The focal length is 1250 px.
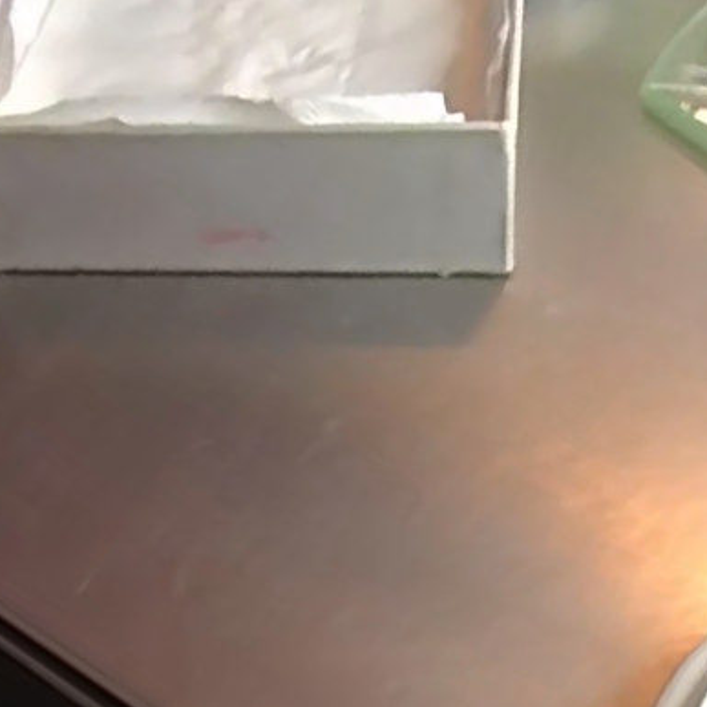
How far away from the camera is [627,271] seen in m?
0.277

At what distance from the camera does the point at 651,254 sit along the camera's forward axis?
0.914ft

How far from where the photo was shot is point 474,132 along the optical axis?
248 mm

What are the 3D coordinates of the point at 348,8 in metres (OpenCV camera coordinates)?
(-0.001, -0.085, 0.312)

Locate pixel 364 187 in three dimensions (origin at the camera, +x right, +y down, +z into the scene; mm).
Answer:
(2, -35, 261)

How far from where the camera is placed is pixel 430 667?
0.214 metres

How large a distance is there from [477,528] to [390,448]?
0.026m

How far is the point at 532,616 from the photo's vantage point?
0.714 ft

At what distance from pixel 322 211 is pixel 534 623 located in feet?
0.330

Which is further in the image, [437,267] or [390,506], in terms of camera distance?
[437,267]

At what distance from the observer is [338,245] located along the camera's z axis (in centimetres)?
27.5

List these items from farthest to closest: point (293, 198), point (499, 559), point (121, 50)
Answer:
point (121, 50)
point (293, 198)
point (499, 559)

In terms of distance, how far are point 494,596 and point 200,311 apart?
0.322ft

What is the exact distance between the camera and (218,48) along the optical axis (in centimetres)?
30.3

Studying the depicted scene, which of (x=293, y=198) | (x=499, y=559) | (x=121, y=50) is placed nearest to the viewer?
(x=499, y=559)

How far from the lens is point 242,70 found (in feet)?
0.975

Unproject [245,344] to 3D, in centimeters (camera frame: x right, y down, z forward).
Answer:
(-2.3, -0.2, 27.2)

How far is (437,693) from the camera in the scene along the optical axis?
0.691ft

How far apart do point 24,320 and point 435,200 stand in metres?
0.097

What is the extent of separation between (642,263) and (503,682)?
0.356 feet

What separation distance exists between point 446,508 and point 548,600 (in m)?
0.027

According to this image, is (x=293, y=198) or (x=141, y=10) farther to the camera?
(x=141, y=10)
